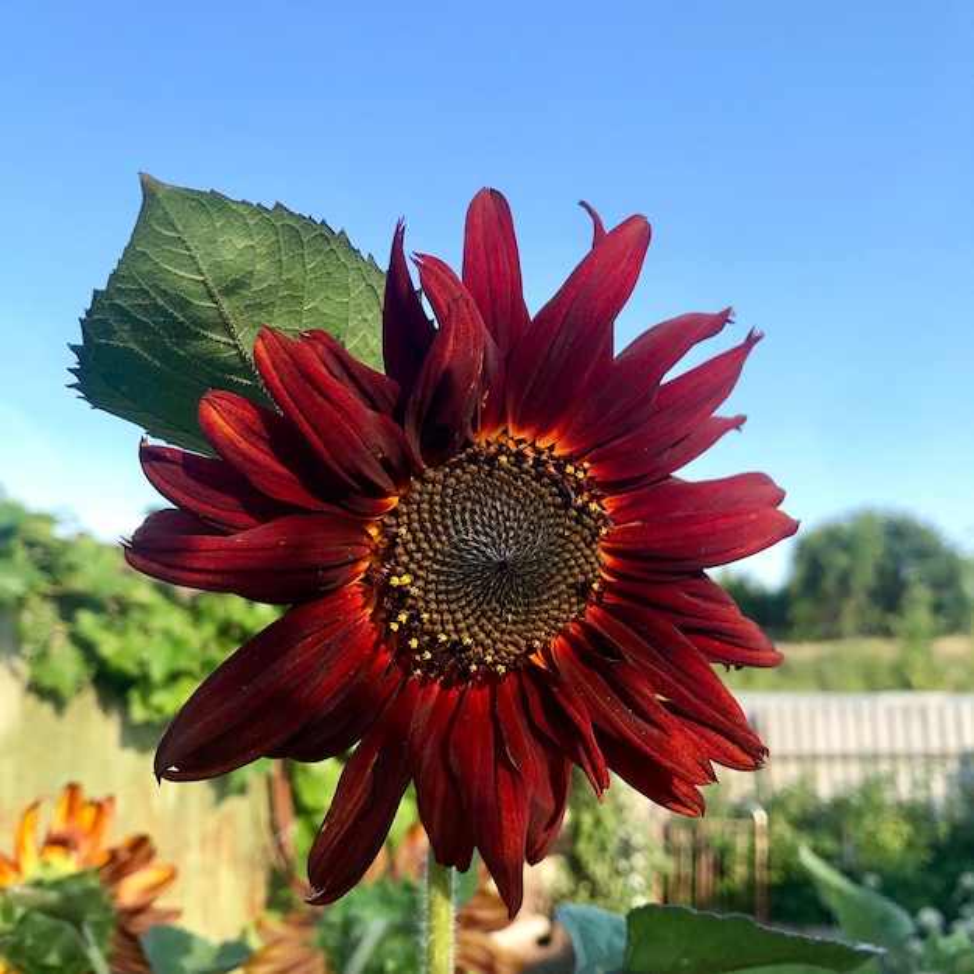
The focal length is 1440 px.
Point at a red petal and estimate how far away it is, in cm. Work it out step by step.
Position in the image: (252, 554)
Edges: (125, 554), (367, 557)
Apparent size = sqrt((367 - 125)^2 + (557 - 554)^2) = 242 px
Physical size: about 4.7 cm
Distance from the camera = focal length * physical size / apparent size = 1440 * 4.7 / 242 = 28.0 cm
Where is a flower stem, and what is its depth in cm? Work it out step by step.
Position in the image: (439, 917)
Edges: (431, 848), (439, 973)
Apparent size = sqrt((439 - 431)^2 + (973 - 848)^2) = 125 px
Physical size: about 2.6 cm
Distance from the camera = focal length * physical size / apparent size = 1440 * 2.6 / 125 = 30.0 cm
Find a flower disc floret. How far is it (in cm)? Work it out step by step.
Position in the image: (487, 557)
Edges: (406, 654), (568, 461)
Apparent size = sqrt((568 - 406)^2 + (654 - 461)^2) = 252 px
Physical size: about 5.6 cm
Distance from the camera = focal length * physical size / apparent size = 1440 * 5.6 / 252 = 32.0 cm
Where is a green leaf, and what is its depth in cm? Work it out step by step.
Position in the image: (215, 304)
Edges: (72, 369), (352, 248)
Apparent size = sqrt((352 - 72)^2 + (369 - 248)^2) = 305 px
Physical size: about 6.1 cm
Distance from the camera = focal length * physical size / apparent size = 1440 * 6.1 / 305 = 28.8 cm
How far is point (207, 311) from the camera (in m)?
0.29
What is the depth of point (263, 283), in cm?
28.8
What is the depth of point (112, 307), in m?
0.28
